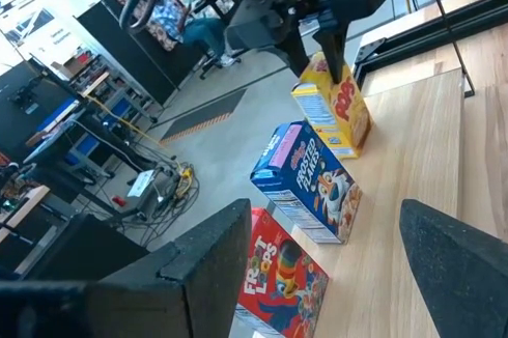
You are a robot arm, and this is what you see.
1. Relative to the yellow box located at column 331, row 103, is steering to the left a move away from or toward it?
away from
2. After a top-bottom mirror of this image, would the yellow box located at column 331, row 103 sit in the left or right half?
right
